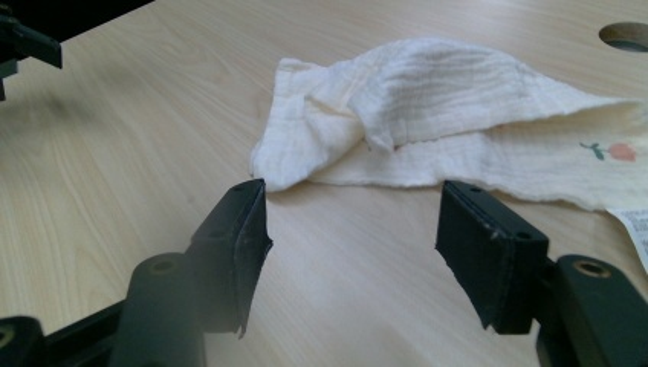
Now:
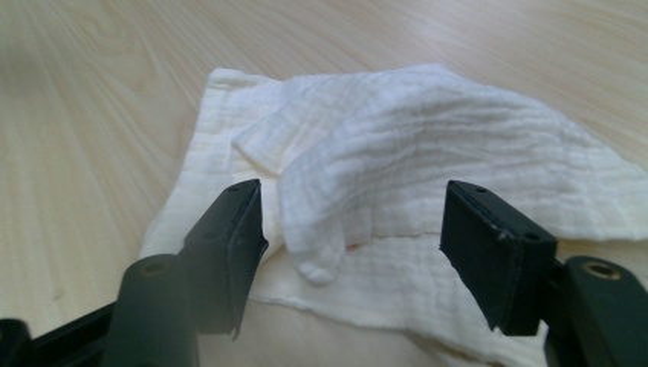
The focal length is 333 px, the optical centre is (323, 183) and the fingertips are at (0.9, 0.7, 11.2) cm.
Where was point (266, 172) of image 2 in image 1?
[331, 110]
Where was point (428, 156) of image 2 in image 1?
[438, 87]
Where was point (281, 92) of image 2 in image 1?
[329, 72]
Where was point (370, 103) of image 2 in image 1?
[402, 52]
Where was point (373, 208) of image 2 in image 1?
[406, 120]
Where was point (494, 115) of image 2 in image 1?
[475, 59]
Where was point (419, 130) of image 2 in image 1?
[431, 69]
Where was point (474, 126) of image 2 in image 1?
[464, 66]
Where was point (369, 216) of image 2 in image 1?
[404, 125]
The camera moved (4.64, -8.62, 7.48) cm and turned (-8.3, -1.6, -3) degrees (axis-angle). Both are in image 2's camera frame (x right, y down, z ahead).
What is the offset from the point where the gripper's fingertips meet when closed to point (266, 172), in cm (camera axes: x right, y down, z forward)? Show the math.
Same point in image 1: (331, 110)
Lens distortion: small
With the camera's turn undone = (331, 110) rotated by (8.3, 1.6, 3) degrees = (346, 58)
Parallax in y = 58 - 172 = -114 px
Pixels from centre = 58 - 183 = -125 px
Depth = (focal length * move down - pixels from centre * move ahead) / parallax = (333 * (-8.62) - (-125) * 7.48) / (-114) = (-2870.46 - (-935)) / (-114) = -1935.46 / (-114) = 17.0 cm
Right of the camera = (x - centre x) * depth / focal length = (266 - 323) * 17.0 / 333 = -2.9 cm
Down from the camera = (y - centre y) * depth / focal length = (172 - 183) * 17.0 / 333 = -0.6 cm
From the fingertips = (right, down, depth) - fingertips = (-2.9, -0.6, 17.0) - (0.9, 0.7, 11.2) = (-3.8, -1.3, 5.8) cm
Would closing now pinch that exact spot? no
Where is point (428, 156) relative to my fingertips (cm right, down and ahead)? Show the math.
Same point in image 1: (438, 87)
Lens distortion: small
With the camera's turn undone = (438, 87) rotated by (8.3, 1.6, 3) degrees = (462, 38)
Parallax in y = 38 - 156 = -118 px
Pixels from centre = 38 - 183 = -145 px
Depth = (focal length * move down - pixels from centre * move ahead) / parallax = (333 * (-8.62) - (-145) * 7.48) / (-118) = (-2870.46 - (-1084.6)) / (-118) = -1785.86 / (-118) = 15.1 cm
Right of the camera = (x - centre x) * depth / focal length = (428 - 323) * 15.1 / 333 = 4.8 cm
Down from the camera = (y - centre y) * depth / focal length = (156 - 183) * 15.1 / 333 = -1.2 cm
From the fingertips = (right, down, depth) - fingertips = (4.8, -1.2, 15.1) - (0.9, 0.7, 11.2) = (3.9, -1.9, 3.9) cm
Would closing now pinch that exact spot? no
